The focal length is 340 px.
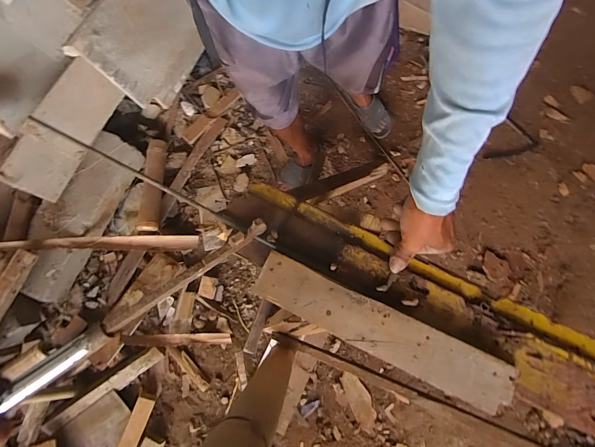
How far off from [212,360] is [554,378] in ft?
3.343

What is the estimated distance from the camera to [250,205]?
47.1 centimetres

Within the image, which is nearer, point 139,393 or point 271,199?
point 271,199

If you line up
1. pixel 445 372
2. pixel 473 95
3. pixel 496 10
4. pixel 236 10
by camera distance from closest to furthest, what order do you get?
pixel 496 10, pixel 473 95, pixel 445 372, pixel 236 10

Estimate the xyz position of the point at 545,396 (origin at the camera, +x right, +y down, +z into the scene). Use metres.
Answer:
(0.305, 0.211, 0.419)

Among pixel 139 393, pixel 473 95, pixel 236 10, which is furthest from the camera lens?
pixel 139 393

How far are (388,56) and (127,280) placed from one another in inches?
43.31

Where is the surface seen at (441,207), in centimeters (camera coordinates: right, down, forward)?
(16.4, -1.9, 37.5)

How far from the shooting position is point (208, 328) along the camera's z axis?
1.199 m

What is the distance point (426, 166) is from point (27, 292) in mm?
1294

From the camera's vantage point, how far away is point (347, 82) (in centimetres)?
79.5

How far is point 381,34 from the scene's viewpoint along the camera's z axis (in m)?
0.590

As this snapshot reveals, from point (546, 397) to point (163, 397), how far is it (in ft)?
3.661

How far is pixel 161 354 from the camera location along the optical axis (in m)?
1.155

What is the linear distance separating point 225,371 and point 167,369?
0.193 meters

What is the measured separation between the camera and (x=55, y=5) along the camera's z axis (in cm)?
107.6

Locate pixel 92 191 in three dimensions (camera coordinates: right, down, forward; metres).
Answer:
(-0.698, -0.112, 1.163)

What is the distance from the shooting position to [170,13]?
1187 mm

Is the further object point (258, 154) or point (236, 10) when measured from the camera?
point (258, 154)

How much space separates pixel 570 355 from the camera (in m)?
0.426

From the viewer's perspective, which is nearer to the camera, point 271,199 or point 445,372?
point 445,372

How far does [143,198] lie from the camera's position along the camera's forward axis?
4.024 feet

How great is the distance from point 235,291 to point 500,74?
1088mm
